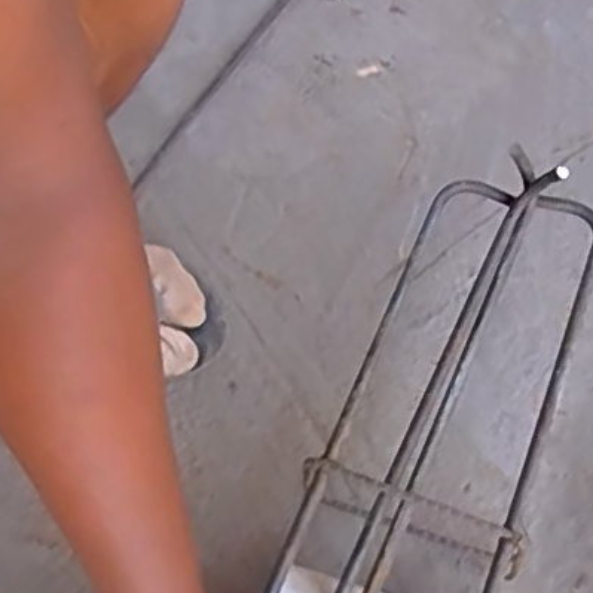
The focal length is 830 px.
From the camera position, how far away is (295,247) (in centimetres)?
77.1

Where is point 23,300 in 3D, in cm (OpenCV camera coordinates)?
(-10.4, 0.2, 32.6)

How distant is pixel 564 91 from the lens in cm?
85.0

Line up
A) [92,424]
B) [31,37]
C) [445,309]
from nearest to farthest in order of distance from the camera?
[31,37] < [92,424] < [445,309]

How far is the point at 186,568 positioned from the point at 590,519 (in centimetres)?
36.2

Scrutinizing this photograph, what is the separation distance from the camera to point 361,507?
61.8 centimetres

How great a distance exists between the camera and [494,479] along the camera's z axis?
64.5 centimetres

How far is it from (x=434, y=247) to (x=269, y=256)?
0.499 ft

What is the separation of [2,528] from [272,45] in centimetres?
54.8

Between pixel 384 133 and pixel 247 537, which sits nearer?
pixel 247 537

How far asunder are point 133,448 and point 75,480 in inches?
1.11

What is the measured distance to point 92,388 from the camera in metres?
0.345

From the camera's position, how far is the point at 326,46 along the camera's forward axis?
0.897 meters

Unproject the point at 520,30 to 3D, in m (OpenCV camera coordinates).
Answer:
(0.251, -0.297, 0.905)

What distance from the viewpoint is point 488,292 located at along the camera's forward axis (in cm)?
60.4

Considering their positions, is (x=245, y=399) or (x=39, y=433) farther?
(x=245, y=399)

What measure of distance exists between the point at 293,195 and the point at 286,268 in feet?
0.286

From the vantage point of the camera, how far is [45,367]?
336 millimetres

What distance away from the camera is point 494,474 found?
2.122 ft

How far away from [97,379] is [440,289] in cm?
44.3

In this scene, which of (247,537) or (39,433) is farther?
(247,537)

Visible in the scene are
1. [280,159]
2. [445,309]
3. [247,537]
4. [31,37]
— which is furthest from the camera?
[280,159]

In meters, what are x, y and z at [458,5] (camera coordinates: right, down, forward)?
(0.184, -0.330, 0.924)
